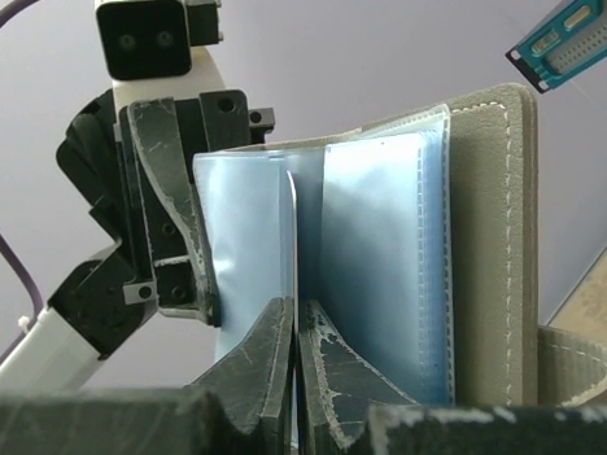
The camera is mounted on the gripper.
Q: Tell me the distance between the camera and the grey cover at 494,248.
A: 10.6 centimeters
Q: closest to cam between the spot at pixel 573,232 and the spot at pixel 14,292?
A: The spot at pixel 14,292
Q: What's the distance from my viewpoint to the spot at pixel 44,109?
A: 74.2 centimeters
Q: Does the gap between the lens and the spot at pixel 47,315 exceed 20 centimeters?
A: Yes
